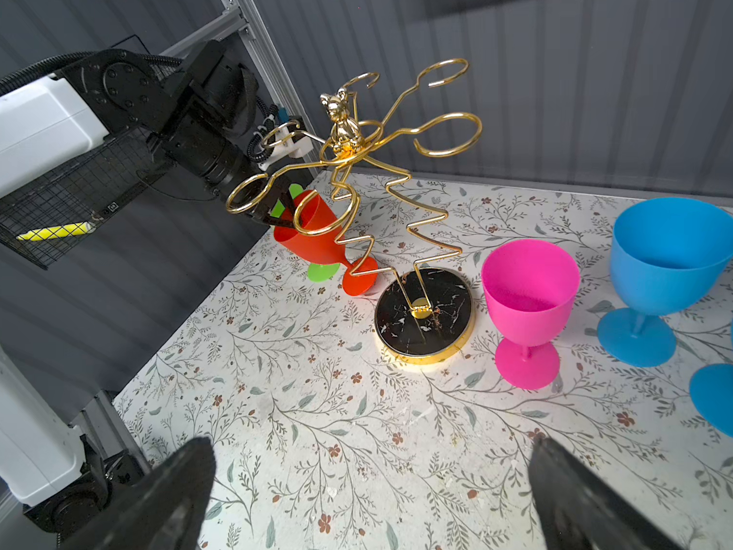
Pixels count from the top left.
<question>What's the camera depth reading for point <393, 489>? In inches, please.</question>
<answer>15.2 in</answer>
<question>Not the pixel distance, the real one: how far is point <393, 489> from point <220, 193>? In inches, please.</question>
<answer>15.5 in</answer>
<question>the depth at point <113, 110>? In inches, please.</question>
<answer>11.7 in</answer>
